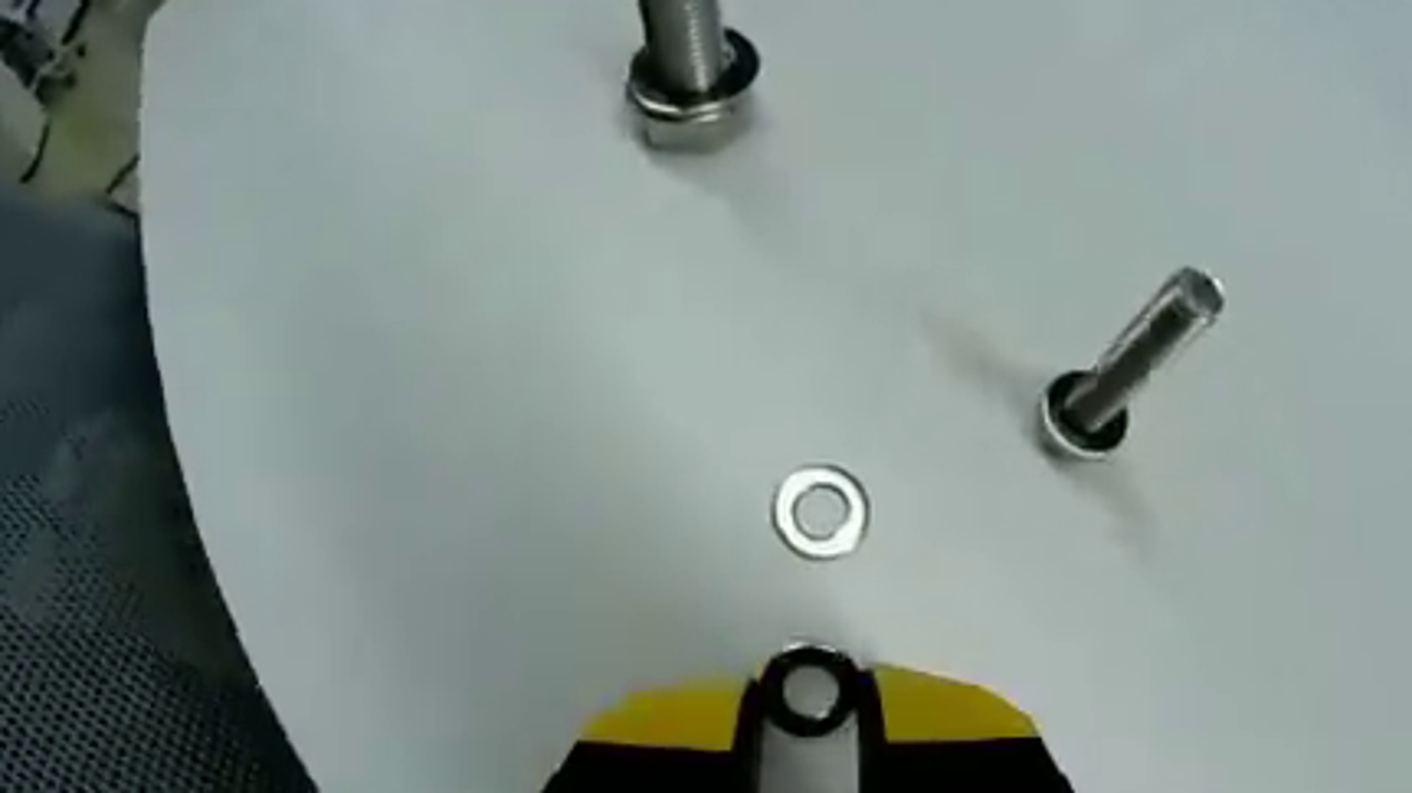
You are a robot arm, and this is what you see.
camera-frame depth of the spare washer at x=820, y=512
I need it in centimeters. Around 14.1 cm.
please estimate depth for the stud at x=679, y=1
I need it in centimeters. Maybe 14.4 cm.
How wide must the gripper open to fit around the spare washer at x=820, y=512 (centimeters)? That'd be about 2.0 cm.
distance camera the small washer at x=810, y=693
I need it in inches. I'd say 4.9 in.
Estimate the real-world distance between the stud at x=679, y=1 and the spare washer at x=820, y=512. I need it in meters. Close to 0.119 m.
